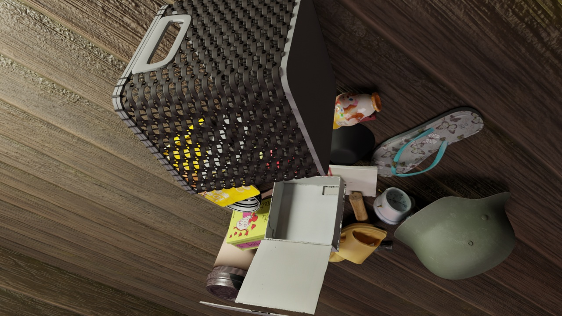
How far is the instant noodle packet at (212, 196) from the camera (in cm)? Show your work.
Opposite edges: (173, 138), (247, 199)
True size across the line of sight ≈ 23.1 cm
Apparent size = √((247 − 173)² + (199 − 138)²) = 96 px
Focal length ≈ 400 px
Depth = focal length × true size / apparent size = 400 × 23.1 / 96 = 96.2 cm
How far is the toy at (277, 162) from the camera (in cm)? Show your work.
Opposite edges: (261, 159), (293, 156)
True size across the line of sight ≈ 7.4 cm
Apparent size = √((293 − 261)² + (159 − 156)²) = 32 px
Depth = focal length × true size / apparent size = 400 × 7.4 / 32 = 92.5 cm
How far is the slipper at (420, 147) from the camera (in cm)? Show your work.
Opposite edges: (376, 167), (477, 111)
True size across the line of sight ≈ 23.4 cm
Apparent size = √((477 − 376)² + (167 − 111)²) = 115 px
Depth = focal length × true size / apparent size = 400 × 23.4 / 115 = 81.4 cm
